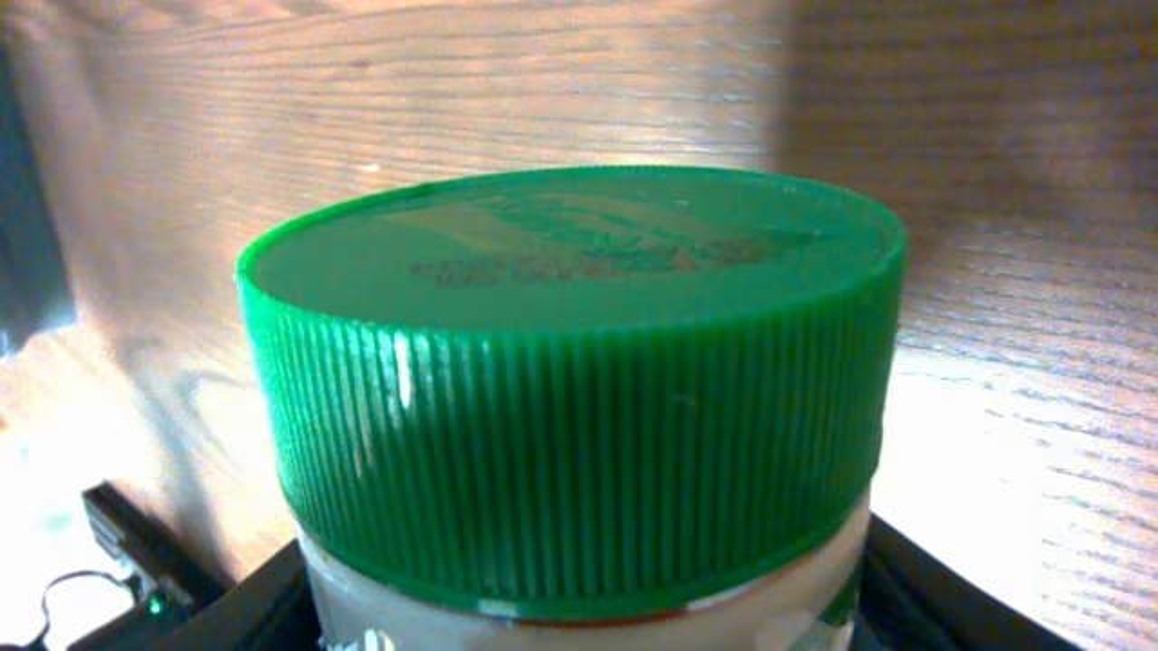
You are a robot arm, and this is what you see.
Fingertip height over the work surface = 3 inches
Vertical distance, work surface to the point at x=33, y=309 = 1 inch
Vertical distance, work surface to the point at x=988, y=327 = 0 inches
